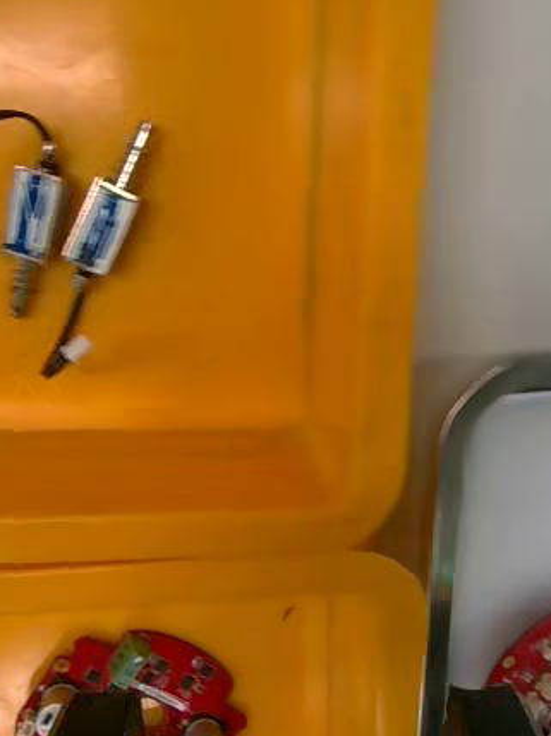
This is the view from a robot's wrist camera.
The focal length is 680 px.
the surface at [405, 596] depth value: 22cm
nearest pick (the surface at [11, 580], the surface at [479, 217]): The surface at [11, 580]
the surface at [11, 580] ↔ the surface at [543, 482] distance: 21cm
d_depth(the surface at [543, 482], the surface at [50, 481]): 6cm
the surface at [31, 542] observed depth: 20cm
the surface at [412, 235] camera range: 19cm
